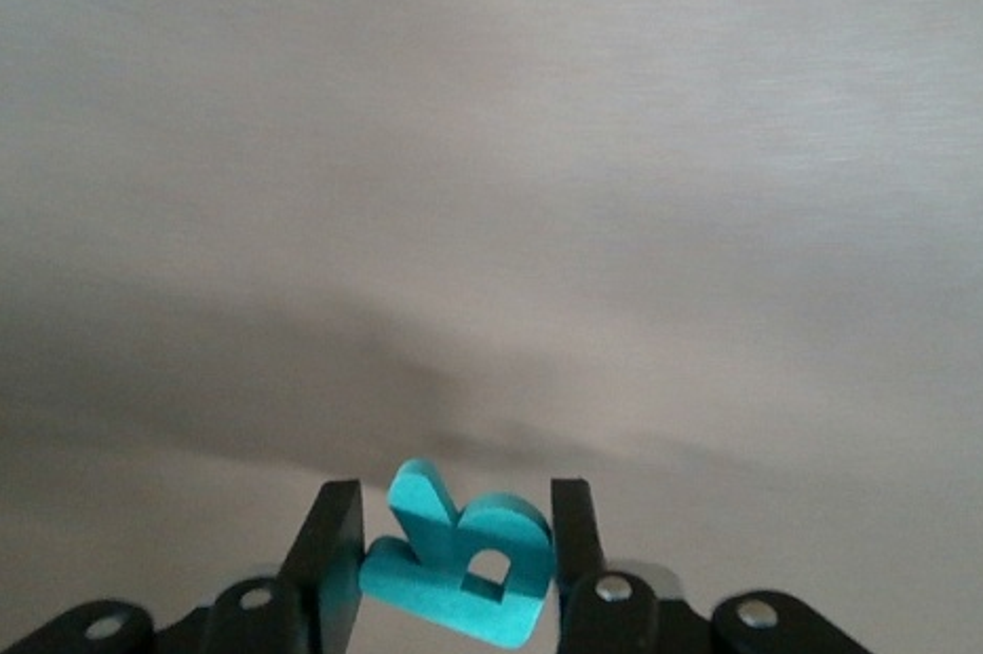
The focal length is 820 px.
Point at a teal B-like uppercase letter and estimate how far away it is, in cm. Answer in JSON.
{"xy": [454, 566], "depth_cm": 14.5}
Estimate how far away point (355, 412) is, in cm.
19.6
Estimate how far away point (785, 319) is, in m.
0.20
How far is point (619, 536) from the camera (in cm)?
20.6
